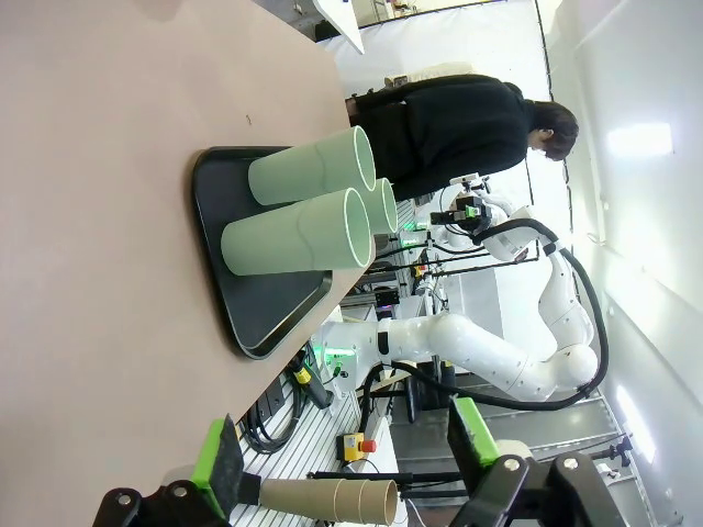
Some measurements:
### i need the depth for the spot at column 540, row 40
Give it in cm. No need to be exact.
277 centimeters

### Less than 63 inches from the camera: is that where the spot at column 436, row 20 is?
no

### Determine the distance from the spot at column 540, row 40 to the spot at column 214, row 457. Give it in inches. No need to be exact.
148 inches

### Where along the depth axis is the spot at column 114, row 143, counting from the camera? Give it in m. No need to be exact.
0.30 meters

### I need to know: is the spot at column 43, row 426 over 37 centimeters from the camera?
no

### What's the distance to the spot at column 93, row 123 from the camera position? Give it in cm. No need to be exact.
28 centimeters

